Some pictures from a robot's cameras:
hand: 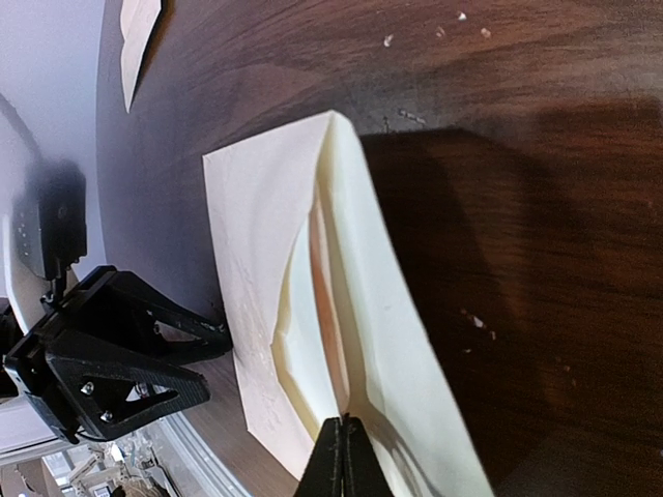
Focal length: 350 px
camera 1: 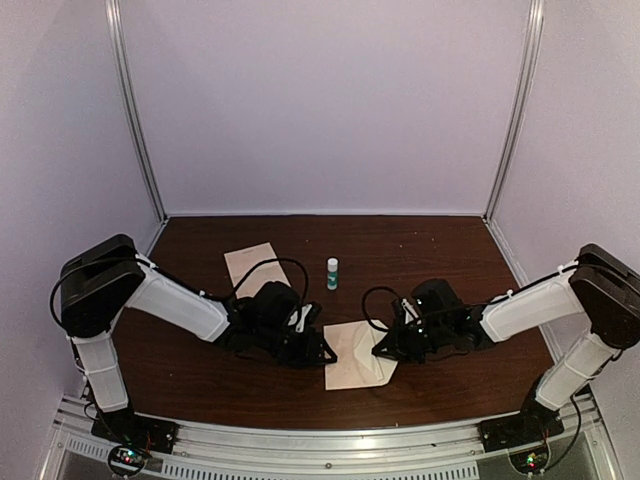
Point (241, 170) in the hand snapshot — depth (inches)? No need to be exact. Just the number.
5

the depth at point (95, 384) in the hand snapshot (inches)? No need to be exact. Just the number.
5

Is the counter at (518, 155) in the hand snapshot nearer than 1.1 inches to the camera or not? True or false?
false

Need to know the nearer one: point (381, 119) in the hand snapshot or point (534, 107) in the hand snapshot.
point (534, 107) in the hand snapshot

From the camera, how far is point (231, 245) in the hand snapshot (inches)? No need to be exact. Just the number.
6

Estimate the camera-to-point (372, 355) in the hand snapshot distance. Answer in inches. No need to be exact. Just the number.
4

